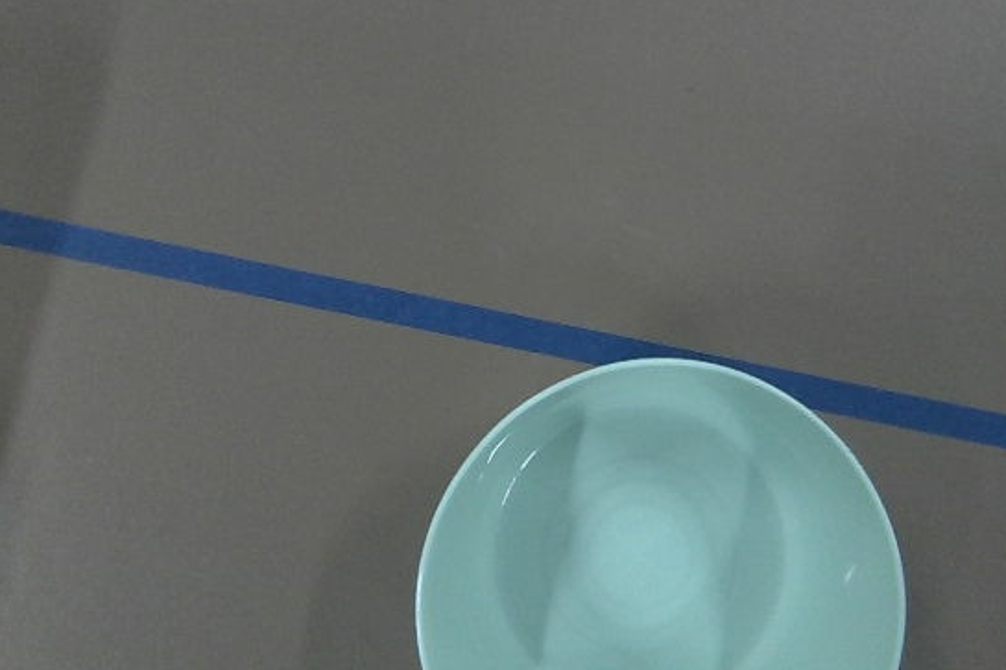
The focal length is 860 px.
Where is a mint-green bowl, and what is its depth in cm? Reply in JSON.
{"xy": [661, 543], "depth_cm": 24.5}
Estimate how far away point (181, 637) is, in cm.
24.5
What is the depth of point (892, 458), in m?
0.25
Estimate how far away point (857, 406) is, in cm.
25.3
